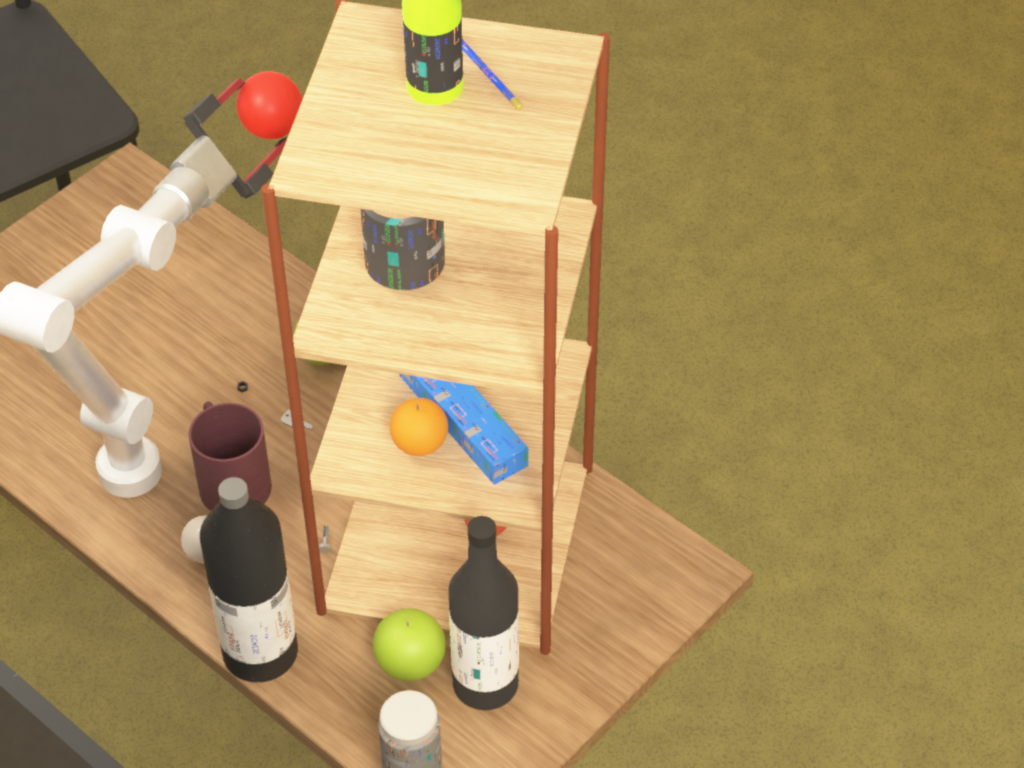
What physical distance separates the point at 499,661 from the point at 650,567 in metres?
0.280

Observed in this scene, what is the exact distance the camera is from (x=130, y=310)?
2.865 m

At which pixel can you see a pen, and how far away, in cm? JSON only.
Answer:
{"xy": [491, 76], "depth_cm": 210.7}

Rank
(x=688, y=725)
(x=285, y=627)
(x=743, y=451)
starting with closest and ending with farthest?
(x=285, y=627) → (x=688, y=725) → (x=743, y=451)

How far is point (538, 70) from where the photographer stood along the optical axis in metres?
2.123

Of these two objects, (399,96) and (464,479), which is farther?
(464,479)

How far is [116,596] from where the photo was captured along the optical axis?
3.613 meters

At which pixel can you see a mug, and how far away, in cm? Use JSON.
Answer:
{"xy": [229, 442], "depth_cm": 267.5}

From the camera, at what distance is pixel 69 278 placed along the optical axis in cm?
236.9

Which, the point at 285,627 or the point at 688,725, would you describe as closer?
the point at 285,627

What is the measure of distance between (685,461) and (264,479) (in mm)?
1302

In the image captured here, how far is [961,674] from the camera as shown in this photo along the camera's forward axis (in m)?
3.511

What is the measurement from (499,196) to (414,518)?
71.6 centimetres

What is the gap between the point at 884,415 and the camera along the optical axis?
12.643ft

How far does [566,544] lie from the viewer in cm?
261.2

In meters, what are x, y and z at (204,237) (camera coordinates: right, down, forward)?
(-0.416, -0.198, 2.949)

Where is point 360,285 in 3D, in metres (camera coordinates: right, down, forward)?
(-0.157, -0.102, 2.255)

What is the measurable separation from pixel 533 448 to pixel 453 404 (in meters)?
0.101

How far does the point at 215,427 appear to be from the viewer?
8.677 ft
